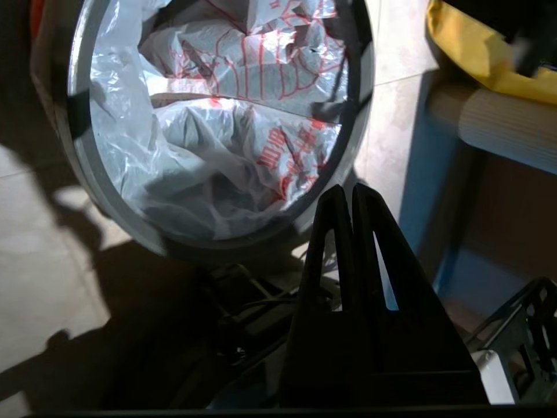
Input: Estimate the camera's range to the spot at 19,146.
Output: 47.1 cm
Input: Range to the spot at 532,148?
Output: 74.6 cm
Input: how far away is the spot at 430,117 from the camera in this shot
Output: 93.7 cm
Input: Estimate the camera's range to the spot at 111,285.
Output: 61.4 cm
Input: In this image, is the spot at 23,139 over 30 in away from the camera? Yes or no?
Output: No
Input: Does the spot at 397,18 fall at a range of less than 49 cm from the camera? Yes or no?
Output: No
